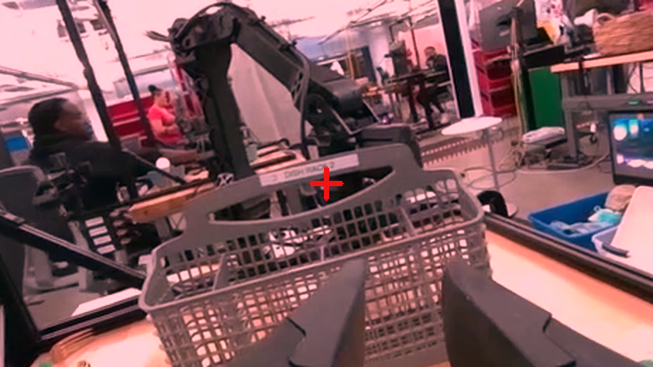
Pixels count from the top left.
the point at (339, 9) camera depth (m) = 5.0
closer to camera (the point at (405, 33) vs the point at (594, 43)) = point at (594, 43)
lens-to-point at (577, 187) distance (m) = 3.4
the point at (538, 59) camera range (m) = 4.3
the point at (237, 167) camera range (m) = 0.7
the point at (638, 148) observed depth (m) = 3.2
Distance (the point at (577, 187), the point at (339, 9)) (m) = 3.1
